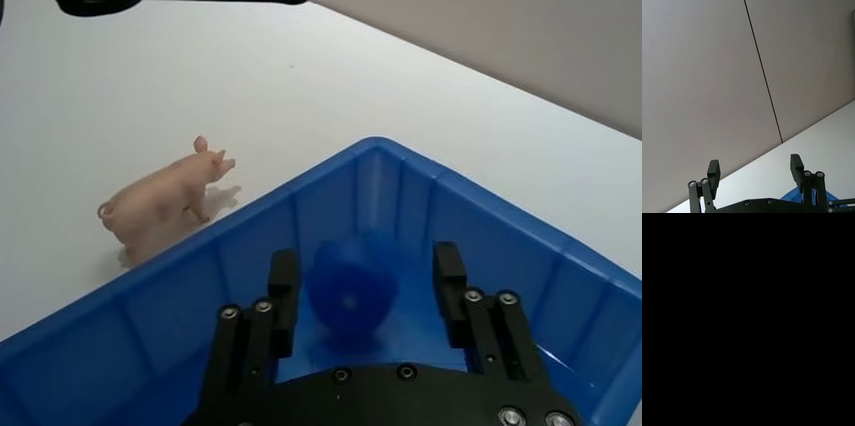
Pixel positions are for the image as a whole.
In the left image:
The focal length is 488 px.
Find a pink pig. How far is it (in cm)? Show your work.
Position in the image: (162, 203)
Edges: (118, 237), (231, 160)
Size in pixels = sqrt((231 - 118)^2 + (237 - 160)^2) = 137 px
True size: about 8.7 cm
Depth = focal length * true size / size in pixels = 488 * 8.7 / 137 = 31.0 cm
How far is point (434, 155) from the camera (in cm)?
40.2
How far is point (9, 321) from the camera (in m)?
0.287
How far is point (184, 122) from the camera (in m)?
0.436
